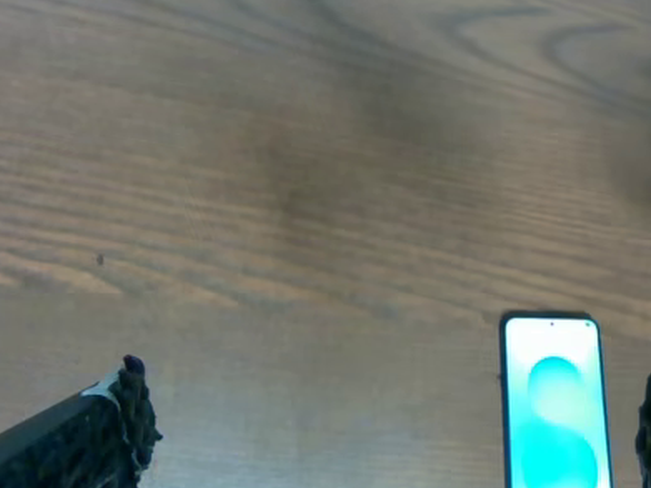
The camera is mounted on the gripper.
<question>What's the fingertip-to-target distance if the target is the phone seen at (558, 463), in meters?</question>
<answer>About 0.320 meters straight-line.</answer>
